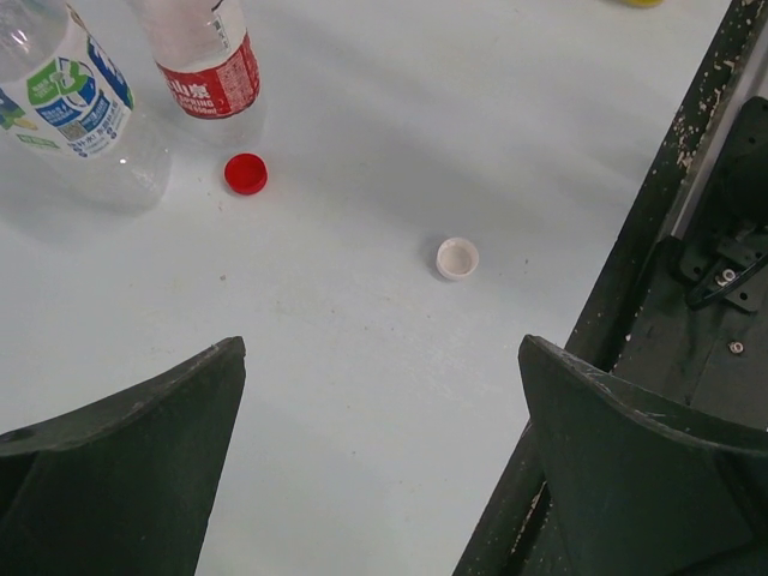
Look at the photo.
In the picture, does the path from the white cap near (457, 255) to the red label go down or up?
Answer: up
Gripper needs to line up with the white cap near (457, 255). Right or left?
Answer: right
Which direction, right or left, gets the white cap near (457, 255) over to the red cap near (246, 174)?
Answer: left
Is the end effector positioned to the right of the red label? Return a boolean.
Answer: true
